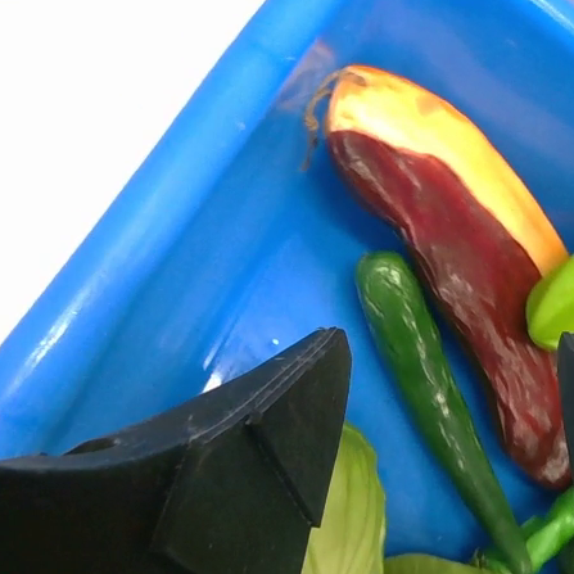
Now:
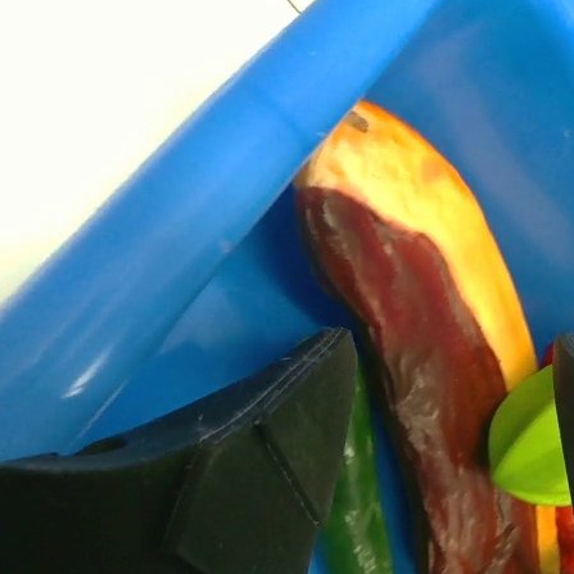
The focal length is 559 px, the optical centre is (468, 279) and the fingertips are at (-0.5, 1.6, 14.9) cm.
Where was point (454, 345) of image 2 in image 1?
[480, 240]
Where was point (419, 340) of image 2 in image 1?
[446, 237]
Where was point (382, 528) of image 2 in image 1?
[458, 396]
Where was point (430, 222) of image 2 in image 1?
[435, 145]
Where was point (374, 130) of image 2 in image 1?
[371, 83]
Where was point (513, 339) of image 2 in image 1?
[536, 232]
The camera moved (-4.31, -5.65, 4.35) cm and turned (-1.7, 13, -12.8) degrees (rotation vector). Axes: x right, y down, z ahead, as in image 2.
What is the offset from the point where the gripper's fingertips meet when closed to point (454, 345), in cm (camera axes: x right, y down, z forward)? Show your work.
Same point in image 1: (480, 240)
Lens distortion: small
Corrected for the turn = (480, 240) rotated by (1.7, -13, 12.8) degrees = (363, 212)
Shift in y = 212 - 345 = -133 px
Pixels from centre = 212 - 279 = -67 px
Depth = (focal length * move down - pixels from centre * move ahead) / shift = (559 * (-5.65) - (-67) * 4.35) / (-133) = (-3158.35 - (-291.45)) / (-133) = -2866.9 / (-133) = 21.6 cm
Right of the camera = (x - centre x) * depth / focal length = (454 - 468) * 21.6 / 559 = -0.5 cm
Down from the camera = (y - centre y) * depth / focal length = (345 - 279) * 21.6 / 559 = 2.6 cm
Offset = (right, down, depth) - fingertips = (-0.5, 2.6, 21.6) - (-0.5, 1.6, 14.9) = (0.0, 1.0, 6.7) cm
Would the fingertips close on that exact spot? no
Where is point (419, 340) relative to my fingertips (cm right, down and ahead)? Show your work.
Same point in image 1: (446, 237)
Lens distortion: small
Corrected for the turn = (446, 237) rotated by (1.7, -13, 12.8) degrees = (329, 200)
Shift in y = 200 - 340 = -140 px
Pixels from centre = 200 - 279 = -79 px
Depth = (focal length * move down - pixels from centre * move ahead) / shift = (559 * (-5.65) - (-79) * 4.35) / (-140) = (-3158.35 - (-343.65)) / (-140) = -2814.7 / (-140) = 20.1 cm
Right of the camera = (x - centre x) * depth / focal length = (419 - 468) * 20.1 / 559 = -1.8 cm
Down from the camera = (y - centre y) * depth / focal length = (340 - 279) * 20.1 / 559 = 2.2 cm
Offset = (right, down, depth) - fingertips = (-1.8, 2.2, 20.1) - (-0.5, 1.6, 14.9) = (-1.3, 0.6, 5.2) cm
Would the fingertips close on that exact spot? no
